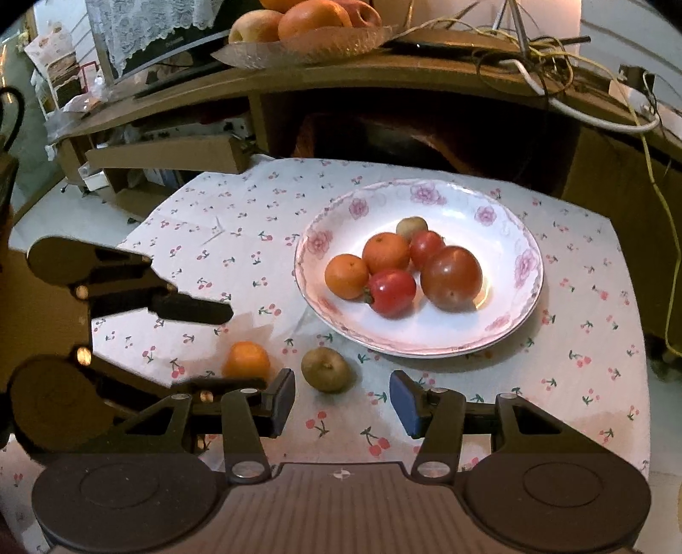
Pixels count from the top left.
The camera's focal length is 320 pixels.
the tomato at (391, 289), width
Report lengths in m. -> about 0.032m
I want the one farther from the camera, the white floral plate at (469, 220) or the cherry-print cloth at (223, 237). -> the cherry-print cloth
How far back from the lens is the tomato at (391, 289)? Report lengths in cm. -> about 20.1cm
